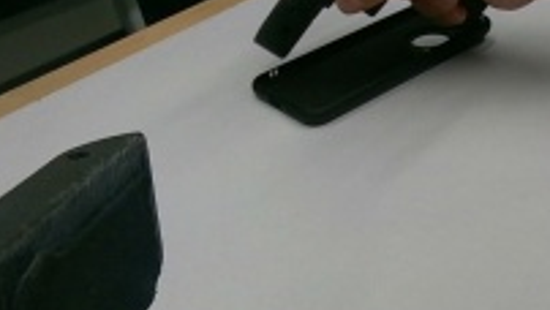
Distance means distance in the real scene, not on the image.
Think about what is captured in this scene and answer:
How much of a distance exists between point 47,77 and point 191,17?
15.2 centimetres

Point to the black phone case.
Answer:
(366,66)

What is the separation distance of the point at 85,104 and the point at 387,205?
264 mm

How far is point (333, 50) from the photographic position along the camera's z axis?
1.436ft

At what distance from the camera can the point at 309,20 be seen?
15.10 inches

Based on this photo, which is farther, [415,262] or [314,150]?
[314,150]

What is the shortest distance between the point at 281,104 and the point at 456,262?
0.176 metres

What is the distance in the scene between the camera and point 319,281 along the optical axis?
0.251 m

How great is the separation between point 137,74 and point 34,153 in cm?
11.4

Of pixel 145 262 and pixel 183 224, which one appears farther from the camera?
pixel 183 224

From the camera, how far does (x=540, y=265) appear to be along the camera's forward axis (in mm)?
228

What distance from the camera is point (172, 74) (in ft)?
1.568

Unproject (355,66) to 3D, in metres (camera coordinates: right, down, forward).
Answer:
(0.057, -0.061, 0.412)

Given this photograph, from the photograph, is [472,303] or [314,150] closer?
[472,303]

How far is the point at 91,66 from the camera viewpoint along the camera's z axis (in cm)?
57.7

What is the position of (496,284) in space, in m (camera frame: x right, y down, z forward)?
(0.089, 0.052, 0.226)

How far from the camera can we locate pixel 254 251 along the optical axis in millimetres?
278

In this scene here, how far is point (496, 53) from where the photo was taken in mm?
402
